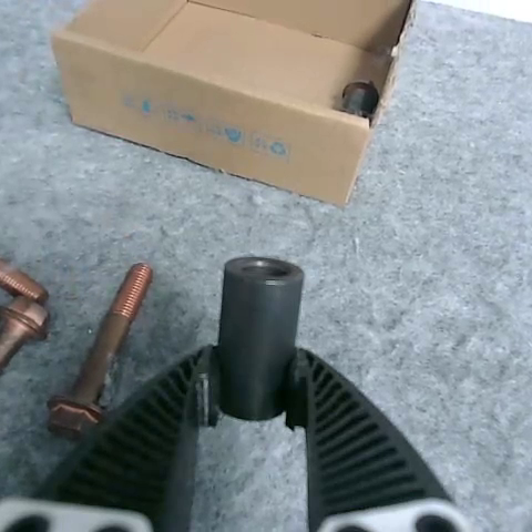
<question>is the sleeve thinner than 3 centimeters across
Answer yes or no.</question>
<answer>yes</answer>
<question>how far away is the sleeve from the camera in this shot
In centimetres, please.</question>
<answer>about 10.9 centimeters</answer>
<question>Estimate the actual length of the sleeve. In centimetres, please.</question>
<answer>about 3.8 centimeters</answer>
